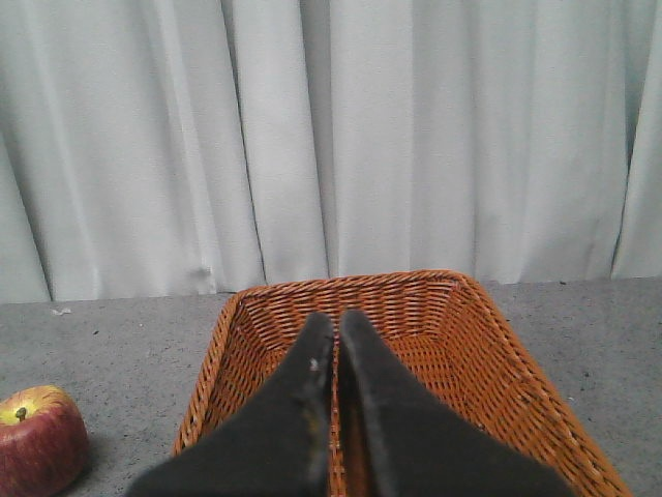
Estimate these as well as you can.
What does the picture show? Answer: A dark, blurry gripper is over a brown woven basket on a grey surface, with a red and yellow apple to the left and a pale curtain behind.
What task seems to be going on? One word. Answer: Placing
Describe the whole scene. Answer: A brown woven basket sits on a grey surface, with a dark, out-of-focus gripper in front of it. A red and yellow apple rests to the left of the basket. A light grey curtain hangs across the background.
How distant is the red apple at [36, 434] from the brown basket at [414, 310]? Answer: 330 millimeters
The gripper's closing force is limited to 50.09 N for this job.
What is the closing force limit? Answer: The closing force limit is 50.09 N.
